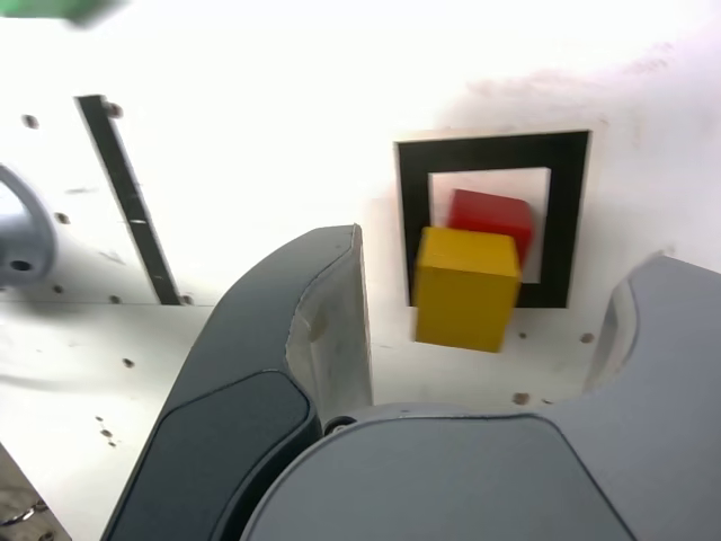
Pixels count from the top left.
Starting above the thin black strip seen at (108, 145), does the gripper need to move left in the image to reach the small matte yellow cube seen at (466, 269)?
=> No.
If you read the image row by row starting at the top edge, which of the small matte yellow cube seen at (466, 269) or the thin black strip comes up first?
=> The thin black strip.
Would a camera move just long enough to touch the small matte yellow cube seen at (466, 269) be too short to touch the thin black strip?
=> Yes.
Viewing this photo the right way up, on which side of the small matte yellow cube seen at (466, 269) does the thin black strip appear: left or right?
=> Left.
